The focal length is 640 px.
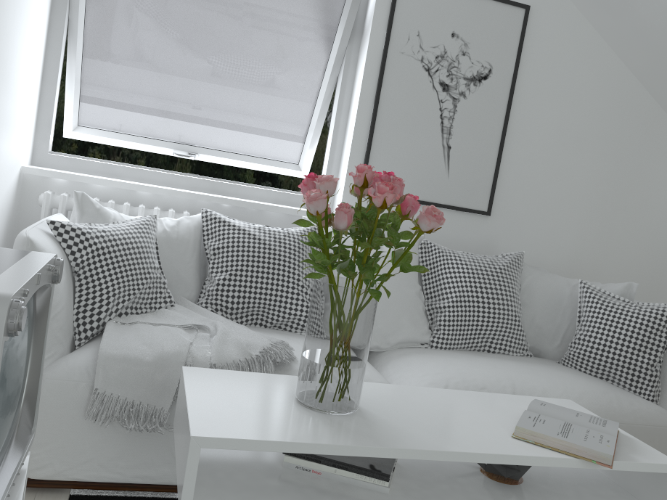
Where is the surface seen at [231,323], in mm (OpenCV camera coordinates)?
(-365, 263, 2309)

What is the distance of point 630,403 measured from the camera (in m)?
2.50

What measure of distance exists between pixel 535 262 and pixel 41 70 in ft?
8.53

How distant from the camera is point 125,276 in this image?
218 cm

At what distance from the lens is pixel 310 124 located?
3435mm

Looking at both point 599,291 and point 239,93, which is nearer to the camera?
point 599,291

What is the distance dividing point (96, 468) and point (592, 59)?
9.92ft

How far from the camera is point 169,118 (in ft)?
10.8

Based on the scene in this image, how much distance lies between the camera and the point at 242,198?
3138 mm

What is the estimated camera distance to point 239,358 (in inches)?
80.2

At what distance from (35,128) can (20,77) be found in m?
0.47

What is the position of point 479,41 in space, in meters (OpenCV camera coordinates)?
(0.72, -1.03, 3.20)

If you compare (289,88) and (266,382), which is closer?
(266,382)

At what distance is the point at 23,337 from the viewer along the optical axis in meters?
0.99

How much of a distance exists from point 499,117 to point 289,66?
110cm

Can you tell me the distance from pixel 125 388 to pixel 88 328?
1.04 ft

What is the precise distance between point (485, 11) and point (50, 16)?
204cm

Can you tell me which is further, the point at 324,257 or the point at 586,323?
the point at 586,323

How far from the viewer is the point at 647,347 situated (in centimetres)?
261

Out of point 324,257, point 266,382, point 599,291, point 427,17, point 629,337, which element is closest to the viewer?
point 324,257

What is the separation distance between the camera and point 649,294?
368cm

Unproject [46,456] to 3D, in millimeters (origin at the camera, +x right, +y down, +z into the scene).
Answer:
(-841, 607, 1879)

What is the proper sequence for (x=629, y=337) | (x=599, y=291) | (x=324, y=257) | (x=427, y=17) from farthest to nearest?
(x=427, y=17), (x=599, y=291), (x=629, y=337), (x=324, y=257)
